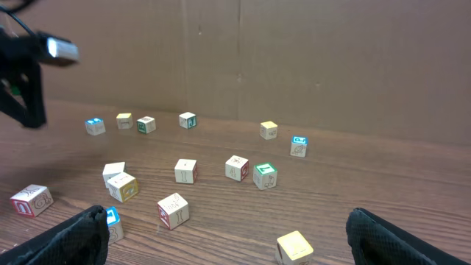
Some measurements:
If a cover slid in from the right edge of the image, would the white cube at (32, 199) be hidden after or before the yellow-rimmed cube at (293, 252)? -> After.
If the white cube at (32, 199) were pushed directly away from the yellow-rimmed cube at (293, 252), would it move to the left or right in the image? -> Left.
